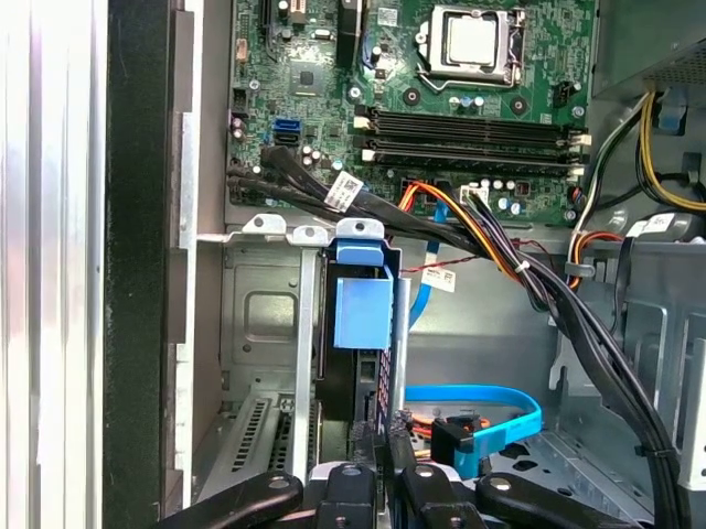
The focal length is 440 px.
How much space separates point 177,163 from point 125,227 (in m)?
0.03

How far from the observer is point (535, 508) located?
3.86 inches

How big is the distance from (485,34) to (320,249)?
221 millimetres

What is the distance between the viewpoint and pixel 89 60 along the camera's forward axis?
295mm

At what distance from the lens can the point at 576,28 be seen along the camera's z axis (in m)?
0.30

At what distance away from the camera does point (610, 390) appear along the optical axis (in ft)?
0.68

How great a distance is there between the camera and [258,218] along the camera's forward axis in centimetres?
15.3

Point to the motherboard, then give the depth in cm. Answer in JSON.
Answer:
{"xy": [440, 110], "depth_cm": 29.4}

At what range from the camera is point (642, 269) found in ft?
0.80

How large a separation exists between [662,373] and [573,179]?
0.467ft

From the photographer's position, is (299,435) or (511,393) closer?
(299,435)

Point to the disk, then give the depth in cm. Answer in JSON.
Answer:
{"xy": [354, 376], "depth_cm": 16.7}

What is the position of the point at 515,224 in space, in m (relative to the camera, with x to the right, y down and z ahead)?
(0.117, -0.033, 0.311)

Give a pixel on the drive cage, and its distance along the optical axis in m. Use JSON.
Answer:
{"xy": [266, 332], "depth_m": 0.312}

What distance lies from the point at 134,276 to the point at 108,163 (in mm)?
36

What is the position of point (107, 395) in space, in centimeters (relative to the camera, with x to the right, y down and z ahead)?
(-7.8, 4.0, 13.9)

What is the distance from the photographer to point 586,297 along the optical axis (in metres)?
0.28

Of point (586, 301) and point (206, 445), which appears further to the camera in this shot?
point (586, 301)

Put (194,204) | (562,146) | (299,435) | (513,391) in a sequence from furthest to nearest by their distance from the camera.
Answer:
(562,146)
(513,391)
(299,435)
(194,204)

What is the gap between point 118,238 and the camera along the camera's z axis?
0.445 ft
